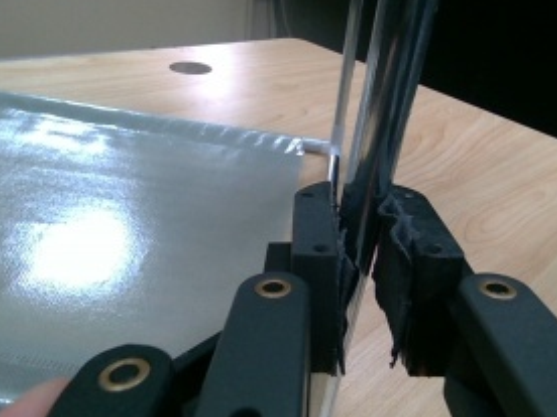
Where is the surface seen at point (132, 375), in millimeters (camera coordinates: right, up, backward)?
(-20, -24, -63)

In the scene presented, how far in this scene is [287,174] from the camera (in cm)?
34.0

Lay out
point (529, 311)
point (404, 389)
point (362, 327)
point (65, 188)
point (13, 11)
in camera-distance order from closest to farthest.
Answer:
point (529, 311)
point (404, 389)
point (362, 327)
point (65, 188)
point (13, 11)

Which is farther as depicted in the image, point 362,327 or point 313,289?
point 362,327

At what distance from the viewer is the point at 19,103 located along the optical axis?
39.7cm

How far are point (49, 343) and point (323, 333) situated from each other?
162 mm

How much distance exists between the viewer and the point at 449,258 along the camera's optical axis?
0.246ft

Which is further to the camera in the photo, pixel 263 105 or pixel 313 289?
pixel 263 105

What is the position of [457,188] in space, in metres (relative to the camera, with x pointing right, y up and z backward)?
(0.145, 0.016, -0.345)

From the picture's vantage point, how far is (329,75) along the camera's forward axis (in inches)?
22.19

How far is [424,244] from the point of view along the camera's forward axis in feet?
0.26

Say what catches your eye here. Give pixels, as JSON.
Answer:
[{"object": "thin corner post", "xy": [360, 125]}]

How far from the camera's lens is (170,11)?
67.17 inches

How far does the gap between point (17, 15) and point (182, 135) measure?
135.8 cm

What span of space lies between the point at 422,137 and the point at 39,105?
35.0 cm

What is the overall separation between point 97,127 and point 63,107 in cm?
4.6

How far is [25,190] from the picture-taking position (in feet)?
0.95

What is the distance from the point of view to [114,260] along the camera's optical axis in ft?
0.80
